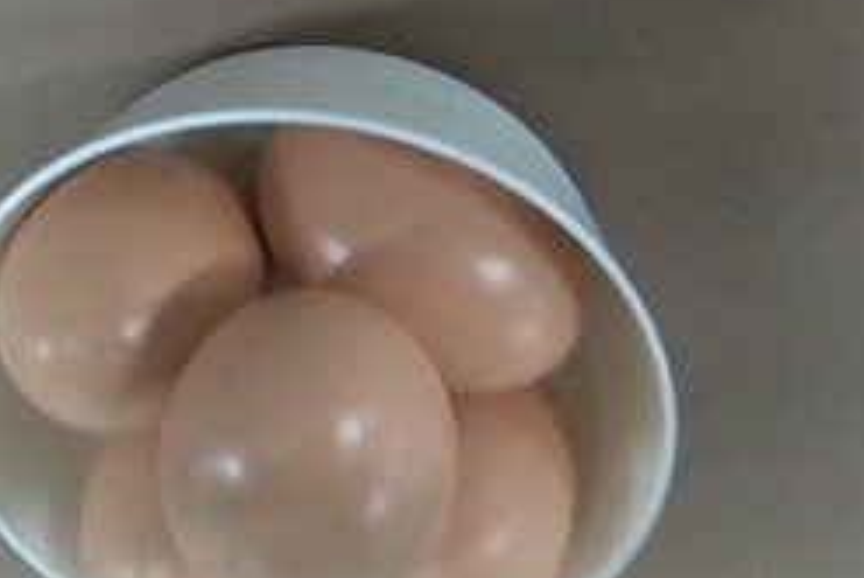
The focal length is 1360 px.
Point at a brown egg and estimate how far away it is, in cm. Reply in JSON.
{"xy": [306, 429], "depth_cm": 18.5}
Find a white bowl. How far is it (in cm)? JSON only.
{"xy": [26, 464], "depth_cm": 23.6}
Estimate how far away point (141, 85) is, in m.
0.23
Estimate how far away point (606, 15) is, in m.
0.23
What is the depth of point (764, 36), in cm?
22.6
